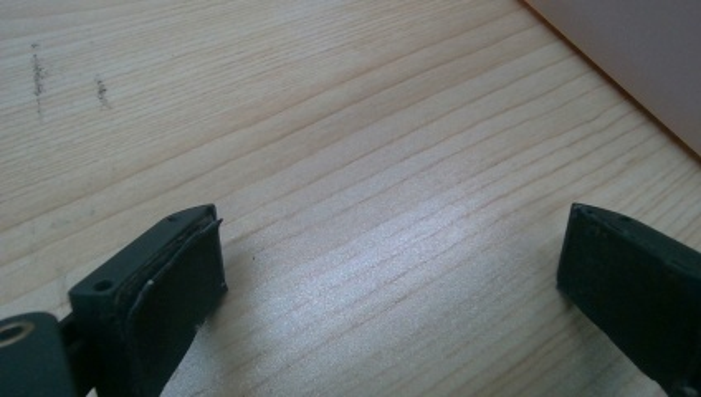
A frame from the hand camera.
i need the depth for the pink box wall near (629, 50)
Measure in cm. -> The depth is 12.4 cm.
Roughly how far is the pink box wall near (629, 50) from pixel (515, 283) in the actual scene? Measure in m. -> Best guess: 0.094 m.
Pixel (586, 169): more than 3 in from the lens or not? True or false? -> True.
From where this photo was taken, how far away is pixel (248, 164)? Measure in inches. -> 4.7 in, roughly.
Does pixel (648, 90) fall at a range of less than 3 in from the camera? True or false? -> False.
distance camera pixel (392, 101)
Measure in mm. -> It's 130 mm away.
